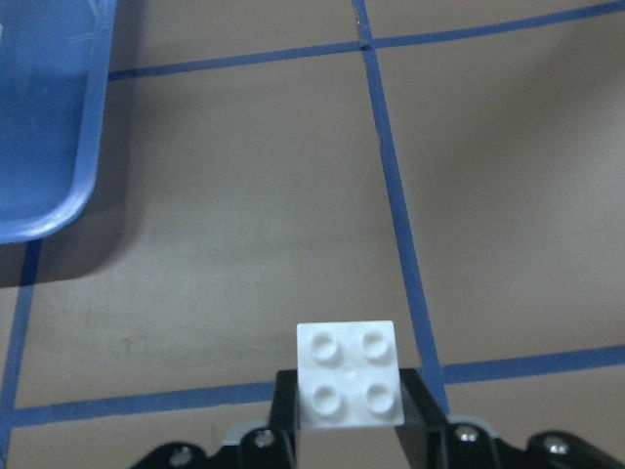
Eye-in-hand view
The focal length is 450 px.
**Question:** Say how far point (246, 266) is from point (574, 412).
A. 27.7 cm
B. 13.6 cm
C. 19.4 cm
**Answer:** C

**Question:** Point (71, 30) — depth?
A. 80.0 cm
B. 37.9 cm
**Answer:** B

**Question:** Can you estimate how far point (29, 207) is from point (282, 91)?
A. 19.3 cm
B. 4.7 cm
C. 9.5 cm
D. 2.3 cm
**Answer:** A

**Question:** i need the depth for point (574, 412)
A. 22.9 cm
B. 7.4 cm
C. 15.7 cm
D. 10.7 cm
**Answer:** A

